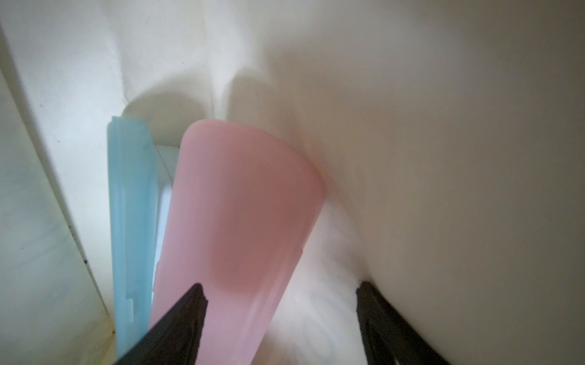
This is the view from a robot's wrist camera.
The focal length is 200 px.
Query: Range to the spot at (x=175, y=315)? Use cm. Answer in JSON.
Result: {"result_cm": 7.3}
Query: As seen in the photo, which lies farther from the camera: the spot at (x=228, y=288) or the spot at (x=398, y=350)? Answer in JSON.
Result: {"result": "spot at (x=228, y=288)"}
Query: Kindly provide the distance between the spot at (x=175, y=315) and the spot at (x=228, y=288). Use cm. Answer in JSON.
Result: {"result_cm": 3.2}
Query: The spot at (x=404, y=328) — depth? Use cm. Answer in JSON.
Result: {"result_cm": 6.6}
Query: Calculate the distance from the spot at (x=404, y=328) to the spot at (x=398, y=350). Use cm. Answer in JSON.
Result: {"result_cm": 0.6}
